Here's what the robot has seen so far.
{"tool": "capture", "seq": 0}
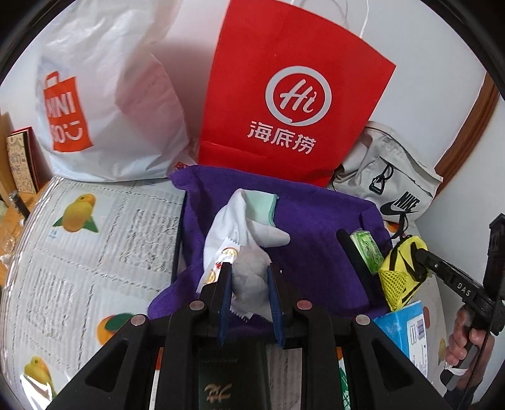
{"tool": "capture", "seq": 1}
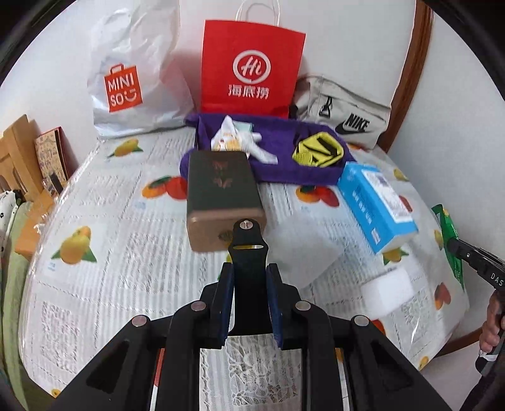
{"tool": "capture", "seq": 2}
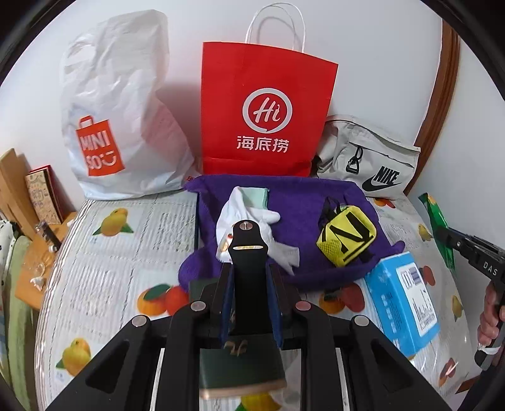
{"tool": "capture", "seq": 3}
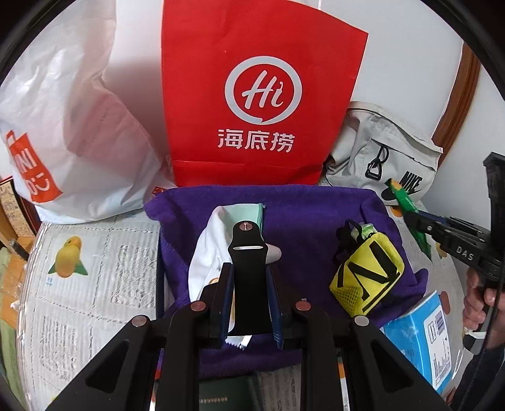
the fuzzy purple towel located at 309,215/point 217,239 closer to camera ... point 217,239
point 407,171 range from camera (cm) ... 27
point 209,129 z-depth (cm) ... 21
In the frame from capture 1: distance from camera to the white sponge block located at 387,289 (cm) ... 18
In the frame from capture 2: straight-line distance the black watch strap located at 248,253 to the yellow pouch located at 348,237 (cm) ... 23
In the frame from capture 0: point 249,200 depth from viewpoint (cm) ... 25
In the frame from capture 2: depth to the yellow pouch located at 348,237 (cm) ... 29
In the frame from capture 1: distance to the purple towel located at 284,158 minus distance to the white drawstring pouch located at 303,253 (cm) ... 13
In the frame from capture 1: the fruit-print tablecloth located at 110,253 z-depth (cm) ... 20
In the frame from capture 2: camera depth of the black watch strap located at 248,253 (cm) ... 12
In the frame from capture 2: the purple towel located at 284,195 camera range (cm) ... 37
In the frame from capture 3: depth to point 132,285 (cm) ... 18
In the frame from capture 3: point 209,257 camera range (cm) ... 19
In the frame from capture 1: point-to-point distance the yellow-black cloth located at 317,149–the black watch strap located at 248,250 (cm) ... 32
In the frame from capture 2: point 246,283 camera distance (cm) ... 12
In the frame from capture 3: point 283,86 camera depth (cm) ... 17
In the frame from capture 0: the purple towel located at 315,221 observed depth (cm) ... 30
